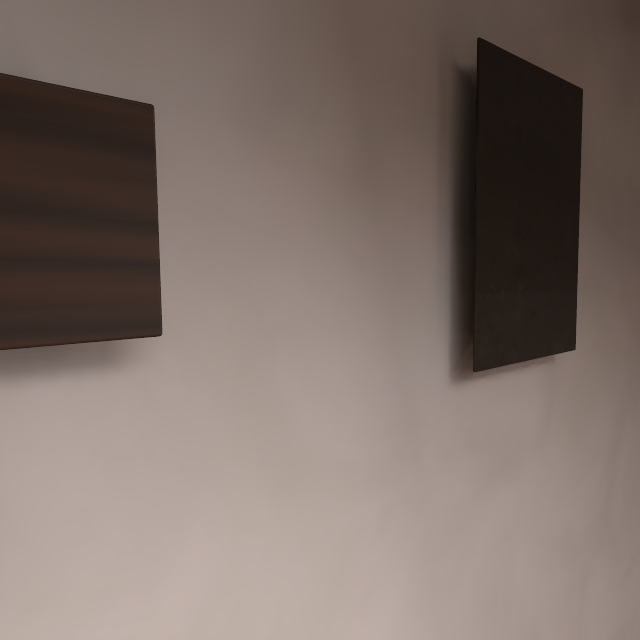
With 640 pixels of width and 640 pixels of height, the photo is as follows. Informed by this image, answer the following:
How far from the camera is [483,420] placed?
944 mm

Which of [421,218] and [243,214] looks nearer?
[243,214]

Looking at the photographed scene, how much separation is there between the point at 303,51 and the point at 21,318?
0.452m

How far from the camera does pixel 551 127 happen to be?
3.066 ft

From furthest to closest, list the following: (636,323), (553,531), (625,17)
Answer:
(636,323) > (625,17) > (553,531)

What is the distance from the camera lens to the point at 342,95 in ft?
2.248

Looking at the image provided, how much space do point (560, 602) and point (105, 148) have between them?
4.261 feet

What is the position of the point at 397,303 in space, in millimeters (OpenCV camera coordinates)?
(113, -24, 777)

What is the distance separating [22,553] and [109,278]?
259mm

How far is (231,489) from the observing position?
0.608m

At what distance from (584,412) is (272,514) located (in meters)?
0.877

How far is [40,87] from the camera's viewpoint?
39.6 centimetres

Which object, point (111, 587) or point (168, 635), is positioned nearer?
point (111, 587)

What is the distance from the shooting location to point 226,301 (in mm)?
590

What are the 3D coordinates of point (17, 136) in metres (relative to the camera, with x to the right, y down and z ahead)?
(-0.221, -0.134, 0.388)

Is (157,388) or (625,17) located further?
(625,17)

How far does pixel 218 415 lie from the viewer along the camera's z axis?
23.29 inches

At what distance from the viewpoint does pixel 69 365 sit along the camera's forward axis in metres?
0.487

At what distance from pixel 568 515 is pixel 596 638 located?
41.6 centimetres

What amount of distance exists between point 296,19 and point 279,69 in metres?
0.069

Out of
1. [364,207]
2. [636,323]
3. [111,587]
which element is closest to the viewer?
[111,587]

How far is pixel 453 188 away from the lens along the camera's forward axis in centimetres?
85.0

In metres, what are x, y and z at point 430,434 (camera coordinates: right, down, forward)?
(0.176, 0.182, 0.846)
